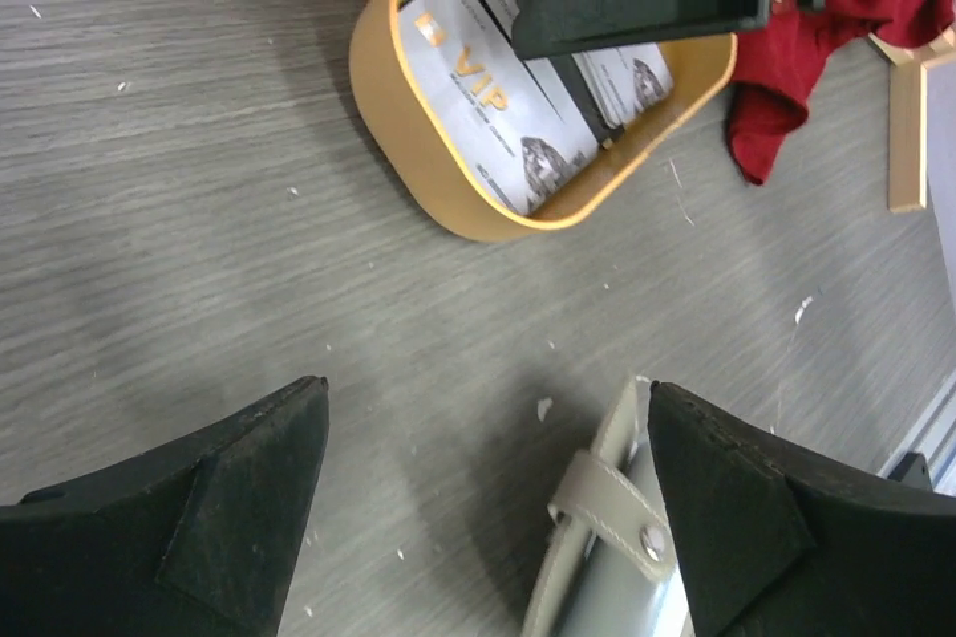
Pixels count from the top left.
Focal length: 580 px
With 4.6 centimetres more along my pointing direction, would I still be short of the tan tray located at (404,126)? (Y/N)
Y
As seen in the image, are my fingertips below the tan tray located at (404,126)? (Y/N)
Y
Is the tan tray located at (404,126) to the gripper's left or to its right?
Left
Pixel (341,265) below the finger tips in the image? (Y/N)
N
